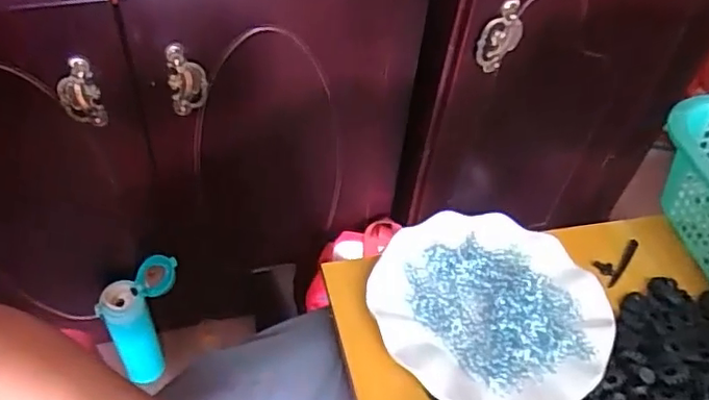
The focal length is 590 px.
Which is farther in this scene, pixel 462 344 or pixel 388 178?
pixel 388 178

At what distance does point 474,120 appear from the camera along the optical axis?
79.2 cm

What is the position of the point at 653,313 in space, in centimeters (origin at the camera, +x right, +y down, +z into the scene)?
(24.6, 9.4, 51.6)

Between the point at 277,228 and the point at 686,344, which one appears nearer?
the point at 686,344

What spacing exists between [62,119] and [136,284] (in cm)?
29.3

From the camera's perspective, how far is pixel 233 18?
1.968 ft

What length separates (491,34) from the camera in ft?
2.22

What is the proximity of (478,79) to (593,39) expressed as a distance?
0.14 m

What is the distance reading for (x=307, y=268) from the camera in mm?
1016

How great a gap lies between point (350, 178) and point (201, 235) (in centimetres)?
26.3

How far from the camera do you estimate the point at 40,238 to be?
69.7 cm

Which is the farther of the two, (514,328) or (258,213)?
(258,213)

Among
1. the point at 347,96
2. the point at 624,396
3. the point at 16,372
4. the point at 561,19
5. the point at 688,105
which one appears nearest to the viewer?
the point at 16,372

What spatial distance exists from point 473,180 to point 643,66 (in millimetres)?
255

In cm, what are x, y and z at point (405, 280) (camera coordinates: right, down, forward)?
(4.2, 6.8, 50.8)

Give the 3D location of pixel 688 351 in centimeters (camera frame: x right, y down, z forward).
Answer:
(25.2, 11.5, 47.5)

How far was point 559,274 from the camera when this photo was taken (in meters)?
0.52

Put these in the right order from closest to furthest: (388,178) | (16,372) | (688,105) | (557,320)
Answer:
(16,372) → (557,320) → (688,105) → (388,178)

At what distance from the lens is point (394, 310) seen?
0.48 m

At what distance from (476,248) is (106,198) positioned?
0.43m

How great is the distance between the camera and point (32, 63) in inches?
22.58

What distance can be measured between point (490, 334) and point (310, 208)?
20.41 inches

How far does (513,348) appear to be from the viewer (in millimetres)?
471
